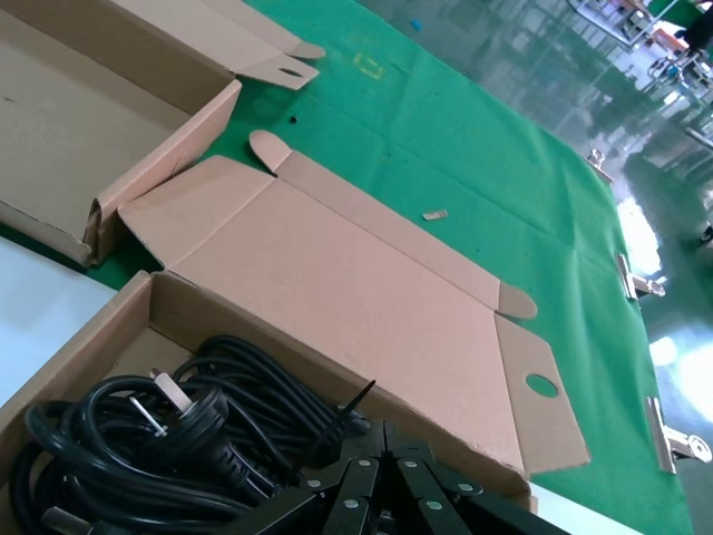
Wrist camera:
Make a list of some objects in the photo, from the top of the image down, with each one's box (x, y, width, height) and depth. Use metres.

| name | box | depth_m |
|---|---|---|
| open cardboard box | [0, 0, 323, 265] | 0.338 |
| green tablecloth | [209, 0, 483, 535] | 0.521 |
| open cardboard box | [0, 132, 589, 364] | 0.296 |
| metal clamp | [616, 254, 49, 46] | 0.568 |
| black power cable | [10, 335, 363, 200] | 0.174 |
| metal clamp | [646, 397, 67, 77] | 0.425 |

